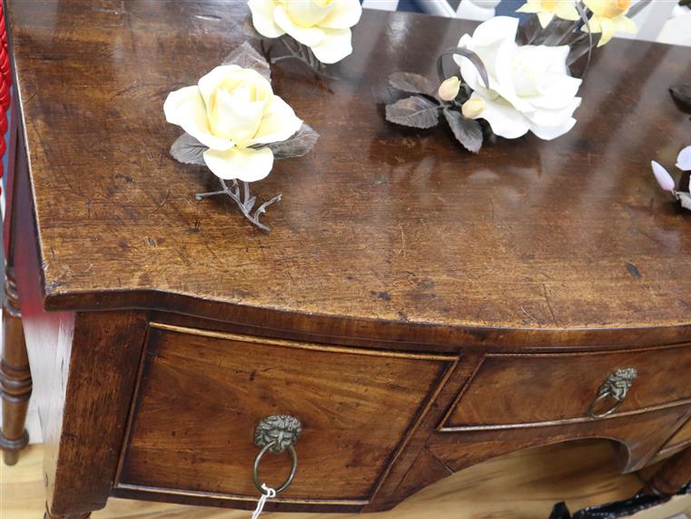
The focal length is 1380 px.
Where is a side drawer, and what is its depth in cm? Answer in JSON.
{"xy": [258, 386], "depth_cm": 147.6}
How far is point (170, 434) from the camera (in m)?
1.501
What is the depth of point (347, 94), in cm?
161.0
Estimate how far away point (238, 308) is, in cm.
137.3
